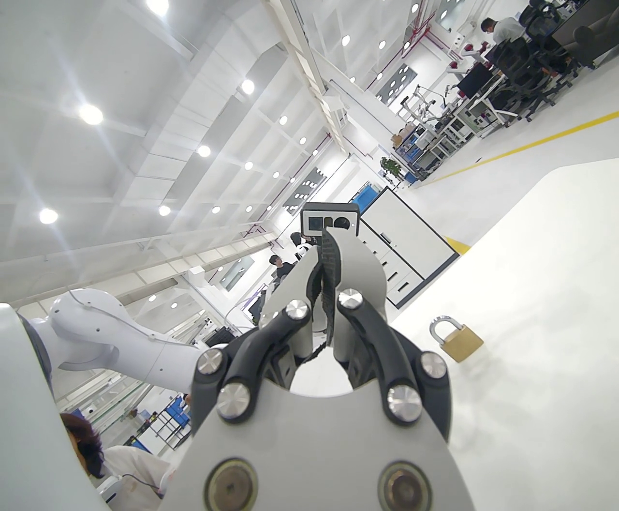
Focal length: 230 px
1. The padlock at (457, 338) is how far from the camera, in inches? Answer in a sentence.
From where the picture was taken, the padlock at (457, 338) is about 11.6 inches away.
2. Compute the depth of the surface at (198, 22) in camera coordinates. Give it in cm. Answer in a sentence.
Along the camera's viewing axis, the surface at (198, 22) is 249.7 centimetres out.
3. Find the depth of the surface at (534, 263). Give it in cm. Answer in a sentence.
From where the picture was taken, the surface at (534, 263) is about 30.9 centimetres away.
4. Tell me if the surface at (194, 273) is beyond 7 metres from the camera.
No.
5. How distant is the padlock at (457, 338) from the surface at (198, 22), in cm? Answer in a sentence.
A string stretched from the surface at (198, 22) to the padlock at (457, 338) would measure 380.4 centimetres.
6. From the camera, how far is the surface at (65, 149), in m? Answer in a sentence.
The estimated depth of the surface at (65, 149) from the camera is 2.375 metres.
